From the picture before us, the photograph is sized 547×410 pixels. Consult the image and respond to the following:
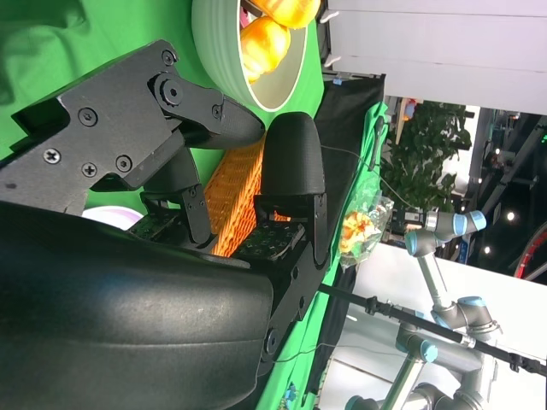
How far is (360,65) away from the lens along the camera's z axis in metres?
2.545

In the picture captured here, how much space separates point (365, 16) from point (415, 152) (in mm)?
2220

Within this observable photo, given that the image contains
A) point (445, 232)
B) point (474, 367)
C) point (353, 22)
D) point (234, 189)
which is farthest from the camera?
point (353, 22)

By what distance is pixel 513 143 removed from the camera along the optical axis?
5.326 m

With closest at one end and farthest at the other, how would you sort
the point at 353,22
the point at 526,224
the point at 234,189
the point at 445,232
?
the point at 234,189
the point at 445,232
the point at 353,22
the point at 526,224

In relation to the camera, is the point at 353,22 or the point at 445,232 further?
the point at 353,22

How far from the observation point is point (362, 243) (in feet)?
3.559

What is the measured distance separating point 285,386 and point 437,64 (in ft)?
7.550

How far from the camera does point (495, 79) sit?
2.228 m

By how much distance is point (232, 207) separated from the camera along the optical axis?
0.417 meters

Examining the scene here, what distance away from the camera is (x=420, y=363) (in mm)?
1269

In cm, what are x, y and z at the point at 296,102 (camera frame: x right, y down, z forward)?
(3.9, -22.0, 71.2)

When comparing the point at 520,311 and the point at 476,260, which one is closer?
the point at 520,311

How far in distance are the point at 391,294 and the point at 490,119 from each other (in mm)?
5046

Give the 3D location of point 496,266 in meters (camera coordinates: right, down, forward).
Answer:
(3.515, 1.008, 5.298)

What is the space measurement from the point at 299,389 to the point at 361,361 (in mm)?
812

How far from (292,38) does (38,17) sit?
29.9cm

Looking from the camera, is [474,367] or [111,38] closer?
[111,38]

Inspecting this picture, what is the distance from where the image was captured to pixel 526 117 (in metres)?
5.283

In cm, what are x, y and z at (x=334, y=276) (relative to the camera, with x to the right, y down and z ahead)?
(19.1, 24.3, 112.4)

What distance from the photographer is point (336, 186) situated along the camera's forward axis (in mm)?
1074

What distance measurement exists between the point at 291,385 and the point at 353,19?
2.271 m

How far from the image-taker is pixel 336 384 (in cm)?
169.0
